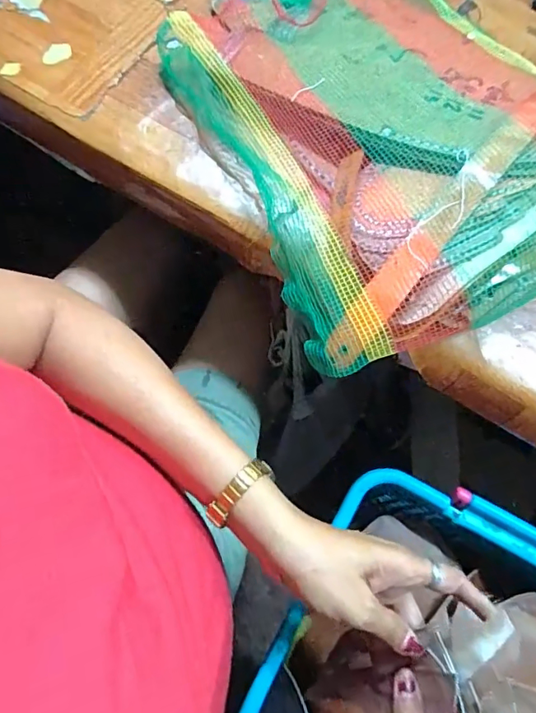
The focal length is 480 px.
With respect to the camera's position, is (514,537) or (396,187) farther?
(514,537)

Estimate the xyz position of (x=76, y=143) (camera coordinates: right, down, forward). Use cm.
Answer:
(-17.1, -19.3, 42.1)

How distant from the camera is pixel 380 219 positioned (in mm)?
344

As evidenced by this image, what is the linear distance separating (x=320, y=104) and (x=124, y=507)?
32.3 cm

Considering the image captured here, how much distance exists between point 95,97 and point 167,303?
0.256 metres

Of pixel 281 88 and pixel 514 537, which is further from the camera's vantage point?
pixel 514 537

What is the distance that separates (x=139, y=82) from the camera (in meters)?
0.419

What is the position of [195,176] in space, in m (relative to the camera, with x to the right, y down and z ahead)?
(-0.061, -0.154, 0.398)

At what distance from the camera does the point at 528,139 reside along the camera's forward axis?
32.4 centimetres

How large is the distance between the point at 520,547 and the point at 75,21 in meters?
0.639

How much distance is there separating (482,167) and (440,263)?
0.079 meters

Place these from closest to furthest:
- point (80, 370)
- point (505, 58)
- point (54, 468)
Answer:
1. point (54, 468)
2. point (80, 370)
3. point (505, 58)

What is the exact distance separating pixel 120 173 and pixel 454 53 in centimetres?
30.9

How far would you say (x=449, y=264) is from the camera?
0.325 meters

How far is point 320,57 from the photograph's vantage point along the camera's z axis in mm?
384

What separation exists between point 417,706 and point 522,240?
12.42 inches

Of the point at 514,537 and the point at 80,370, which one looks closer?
the point at 80,370

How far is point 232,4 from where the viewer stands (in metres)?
0.398

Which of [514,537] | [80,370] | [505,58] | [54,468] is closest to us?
[54,468]

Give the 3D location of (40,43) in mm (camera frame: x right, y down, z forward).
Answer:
(-215, -296, 434)

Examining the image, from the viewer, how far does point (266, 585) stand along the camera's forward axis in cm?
56.6

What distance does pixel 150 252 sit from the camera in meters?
0.606

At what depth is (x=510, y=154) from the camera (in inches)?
12.76
